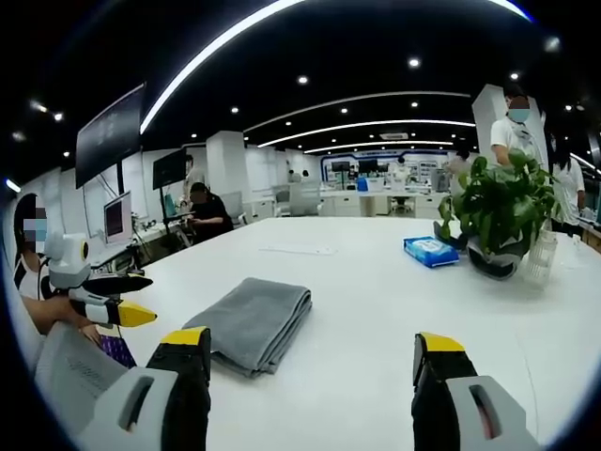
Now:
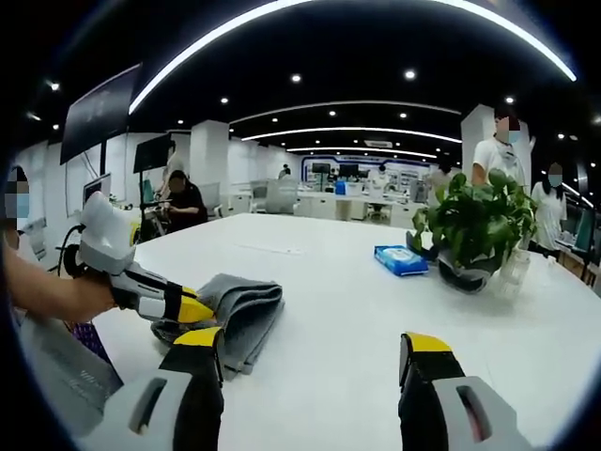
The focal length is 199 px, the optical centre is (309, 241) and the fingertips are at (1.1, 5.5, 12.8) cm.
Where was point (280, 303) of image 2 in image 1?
[307, 304]
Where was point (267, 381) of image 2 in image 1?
[290, 380]
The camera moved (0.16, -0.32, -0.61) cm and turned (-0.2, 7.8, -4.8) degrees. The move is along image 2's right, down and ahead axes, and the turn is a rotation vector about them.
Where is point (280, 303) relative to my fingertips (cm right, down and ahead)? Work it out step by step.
Same point in image 1: (307, 304)
Lens distortion: small
With the camera's turn undone = (307, 304) rotated by (0.2, -7.8, 4.8) degrees = (274, 302)
Parallax in x = 274 - 280 = -6 px, too small to triangulate
Estimated depth ≈ 36.0 cm
Right of the camera ≈ -5.6 cm
Down from the camera ≈ 11.8 cm
From the fingertips = (right, down, depth) - fingertips = (-5.6, 11.8, 36.0) - (1.1, 5.5, 12.8) = (-6.7, 6.3, 23.2) cm
Between the fingers? no
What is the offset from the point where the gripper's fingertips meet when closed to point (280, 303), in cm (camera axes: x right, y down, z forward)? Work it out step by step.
Same point in image 1: (307, 304)
Lens distortion: small
With the camera's turn undone = (307, 304) rotated by (0.2, -7.8, 4.8) degrees = (274, 302)
Parallax in x = 274 - 280 = -6 px, too small to triangulate
Estimated depth ≈ 36.1 cm
Right of the camera ≈ -5.6 cm
Down from the camera ≈ 11.6 cm
From the fingertips = (right, down, depth) - fingertips = (-5.6, 11.6, 36.1) - (1.1, 5.5, 12.8) = (-6.7, 6.1, 23.3) cm
Between the fingers? no
